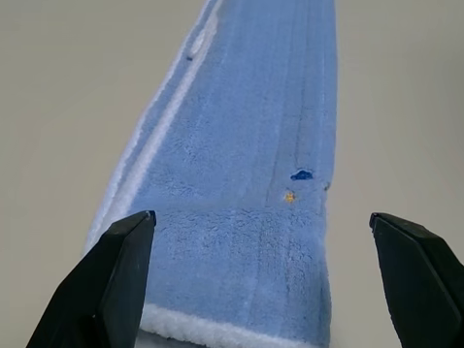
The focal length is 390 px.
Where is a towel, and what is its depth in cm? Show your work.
Pixel: (230, 151)
Opposite edges: (122, 155), (333, 161)
Span in the image = sqrt((333 - 122)^2 + (161 - 155)^2) = 211 px
True span ≈ 11.6 cm
Distance = focal length * true span / span in the image = 390 * 11.6 / 211 = 21.4 cm
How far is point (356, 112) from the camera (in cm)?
24.4
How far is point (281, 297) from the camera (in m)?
0.16
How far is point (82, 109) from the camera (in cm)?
23.9
